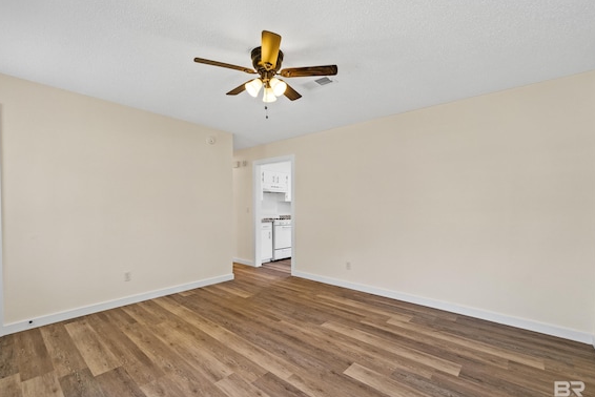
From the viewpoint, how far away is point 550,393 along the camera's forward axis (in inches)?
71.6

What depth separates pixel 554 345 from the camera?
8.04 ft

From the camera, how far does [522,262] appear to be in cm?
280

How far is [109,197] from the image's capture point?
3.17 metres

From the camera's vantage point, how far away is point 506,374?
2007mm

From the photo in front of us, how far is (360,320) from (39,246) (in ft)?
11.5

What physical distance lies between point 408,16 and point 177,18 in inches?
60.6

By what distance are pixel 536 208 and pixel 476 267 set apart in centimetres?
83

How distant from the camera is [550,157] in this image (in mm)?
2702

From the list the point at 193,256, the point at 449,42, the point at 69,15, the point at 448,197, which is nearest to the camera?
the point at 69,15

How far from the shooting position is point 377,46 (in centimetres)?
213

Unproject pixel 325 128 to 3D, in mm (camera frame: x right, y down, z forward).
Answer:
(436, -1120, 4327)

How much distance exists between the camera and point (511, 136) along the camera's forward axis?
289 centimetres

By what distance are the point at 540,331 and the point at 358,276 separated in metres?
1.98

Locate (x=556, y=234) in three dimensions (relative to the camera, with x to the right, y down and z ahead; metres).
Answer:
(2.48, 0.35, 2.65)

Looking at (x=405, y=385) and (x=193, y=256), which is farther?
(x=193, y=256)

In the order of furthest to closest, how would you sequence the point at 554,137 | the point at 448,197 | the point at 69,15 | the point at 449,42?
the point at 448,197 > the point at 554,137 > the point at 449,42 > the point at 69,15

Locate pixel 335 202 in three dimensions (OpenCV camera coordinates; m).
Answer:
(0.60, 0.07, 4.30)

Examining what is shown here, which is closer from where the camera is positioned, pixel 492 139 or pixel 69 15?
pixel 69 15

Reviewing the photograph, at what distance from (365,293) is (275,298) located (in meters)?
1.31

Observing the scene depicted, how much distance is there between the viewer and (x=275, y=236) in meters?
6.01

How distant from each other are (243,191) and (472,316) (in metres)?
4.35

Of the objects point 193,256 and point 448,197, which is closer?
point 448,197
